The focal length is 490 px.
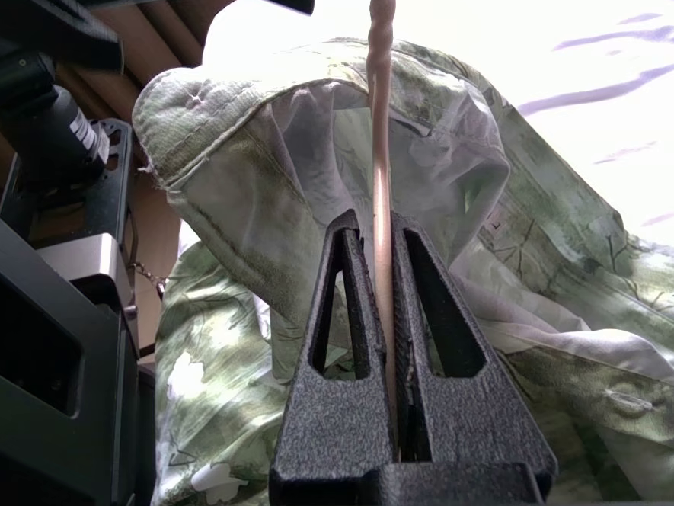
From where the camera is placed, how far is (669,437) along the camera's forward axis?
197 mm

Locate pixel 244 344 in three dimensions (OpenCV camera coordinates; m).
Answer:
(-0.071, 0.069, 0.371)

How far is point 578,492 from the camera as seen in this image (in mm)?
242

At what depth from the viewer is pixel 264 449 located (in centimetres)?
30.5

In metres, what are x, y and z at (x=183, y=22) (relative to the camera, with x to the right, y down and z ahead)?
(-0.457, -0.685, 1.428)

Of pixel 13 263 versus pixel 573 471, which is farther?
pixel 13 263

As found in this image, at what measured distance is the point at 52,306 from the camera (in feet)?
1.233

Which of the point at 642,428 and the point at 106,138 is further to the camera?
the point at 106,138

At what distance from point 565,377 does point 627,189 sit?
183mm

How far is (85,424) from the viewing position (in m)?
0.373

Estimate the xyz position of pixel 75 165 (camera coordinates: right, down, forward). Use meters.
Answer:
(-0.319, -0.107, 0.589)

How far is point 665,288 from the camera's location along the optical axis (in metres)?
0.275

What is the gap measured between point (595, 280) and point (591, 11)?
0.925ft

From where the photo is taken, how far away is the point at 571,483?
0.803ft

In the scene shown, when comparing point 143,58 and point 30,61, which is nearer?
point 30,61

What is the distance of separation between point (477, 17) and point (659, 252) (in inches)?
12.39

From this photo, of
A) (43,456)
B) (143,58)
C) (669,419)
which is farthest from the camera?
(143,58)

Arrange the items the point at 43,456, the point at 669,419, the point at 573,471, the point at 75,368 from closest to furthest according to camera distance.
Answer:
the point at 669,419
the point at 573,471
the point at 43,456
the point at 75,368

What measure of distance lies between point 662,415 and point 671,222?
15.1cm

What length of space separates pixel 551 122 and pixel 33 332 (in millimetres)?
433

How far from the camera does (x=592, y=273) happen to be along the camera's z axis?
287 millimetres

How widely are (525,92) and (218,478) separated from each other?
0.375 metres

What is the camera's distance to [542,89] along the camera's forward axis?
0.400 metres
